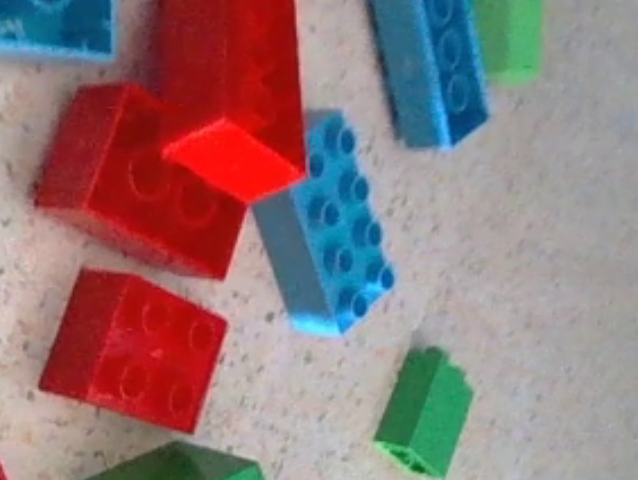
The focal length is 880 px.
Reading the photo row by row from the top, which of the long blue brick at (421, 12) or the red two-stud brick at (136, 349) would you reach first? The long blue brick
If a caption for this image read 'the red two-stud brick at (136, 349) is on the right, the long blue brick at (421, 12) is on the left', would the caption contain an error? Yes
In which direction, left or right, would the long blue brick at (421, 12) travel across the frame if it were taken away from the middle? Right
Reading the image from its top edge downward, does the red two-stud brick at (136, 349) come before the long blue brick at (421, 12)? No
